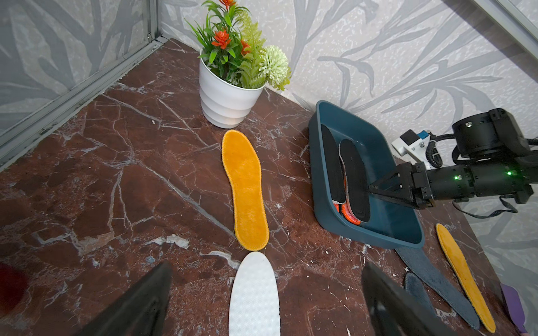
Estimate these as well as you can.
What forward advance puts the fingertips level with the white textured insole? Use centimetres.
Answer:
8.7
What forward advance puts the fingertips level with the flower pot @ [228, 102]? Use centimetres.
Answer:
29.5
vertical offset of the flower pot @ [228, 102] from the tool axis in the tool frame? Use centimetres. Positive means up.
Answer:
3.2
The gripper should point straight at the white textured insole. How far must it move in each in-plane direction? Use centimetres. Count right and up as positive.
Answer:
(-1.8, -19.0)
